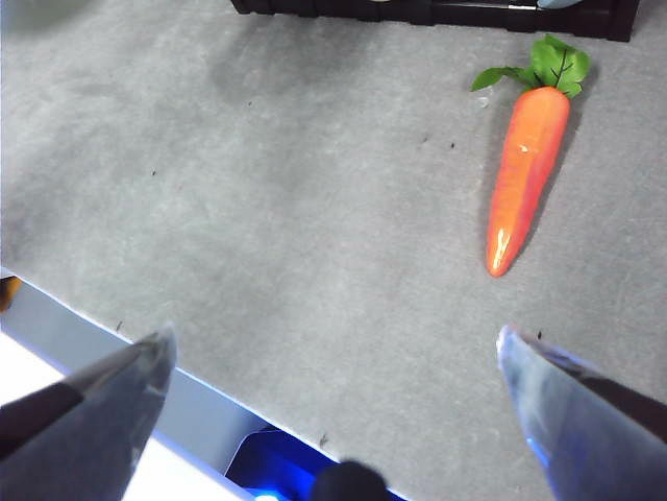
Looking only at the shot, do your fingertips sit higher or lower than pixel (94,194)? Lower.
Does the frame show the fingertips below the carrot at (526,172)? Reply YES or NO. YES.
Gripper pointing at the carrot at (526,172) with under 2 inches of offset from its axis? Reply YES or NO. NO.
